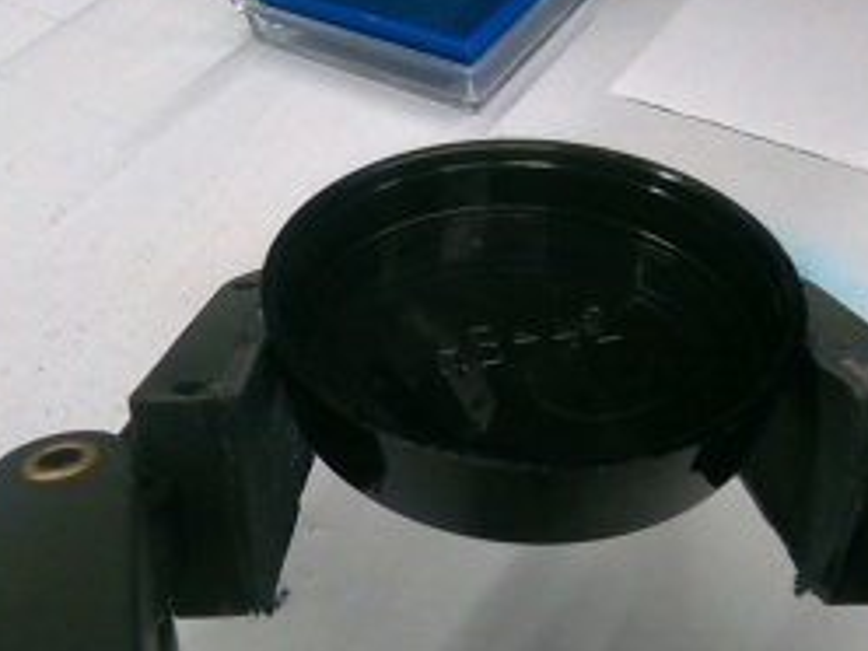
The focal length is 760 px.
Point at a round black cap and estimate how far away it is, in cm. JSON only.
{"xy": [533, 362], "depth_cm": 8.1}
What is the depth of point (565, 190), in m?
0.085
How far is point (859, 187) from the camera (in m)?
0.176
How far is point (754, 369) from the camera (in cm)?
7.5
